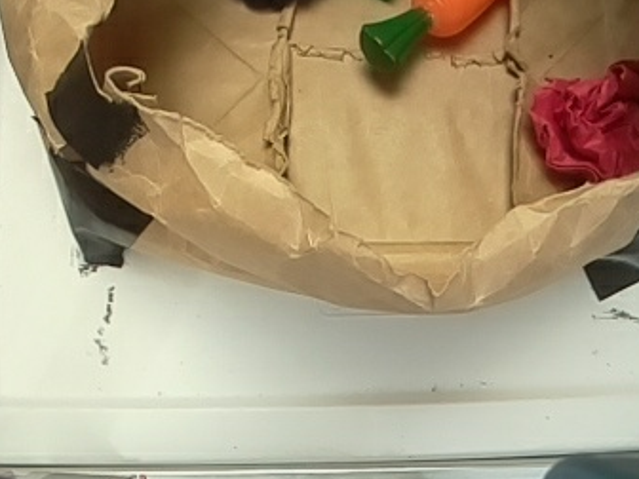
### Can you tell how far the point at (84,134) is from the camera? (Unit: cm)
17.6 centimeters

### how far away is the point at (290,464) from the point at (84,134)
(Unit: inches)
6.8 inches

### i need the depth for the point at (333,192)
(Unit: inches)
11.5 inches

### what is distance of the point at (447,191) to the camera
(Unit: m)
0.294 meters

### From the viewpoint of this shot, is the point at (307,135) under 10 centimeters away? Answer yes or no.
No

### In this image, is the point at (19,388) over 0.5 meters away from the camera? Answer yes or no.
No

